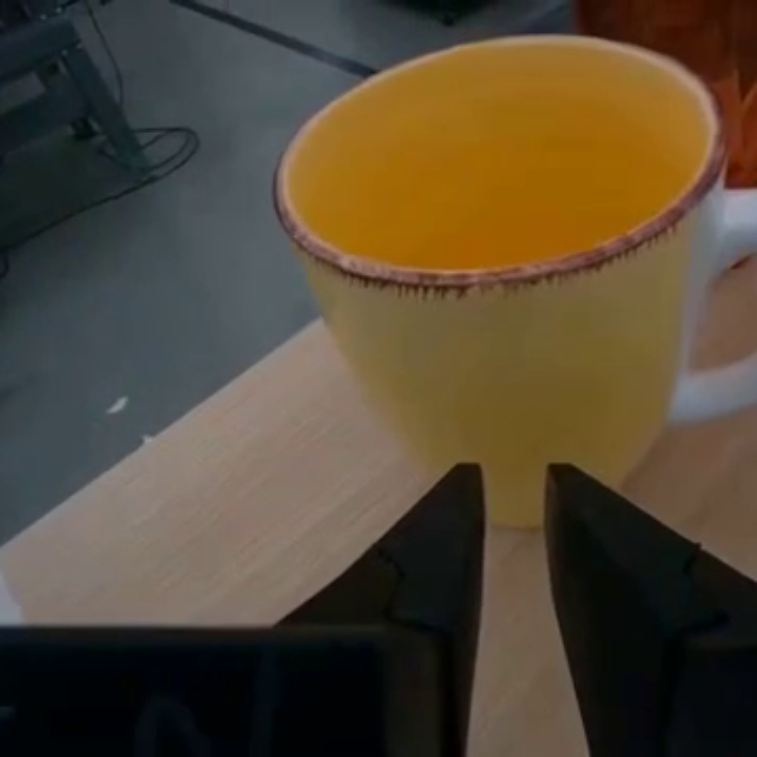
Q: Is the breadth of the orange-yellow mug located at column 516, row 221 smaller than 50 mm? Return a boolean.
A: false
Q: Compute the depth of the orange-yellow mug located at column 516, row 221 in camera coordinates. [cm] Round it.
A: 16 cm
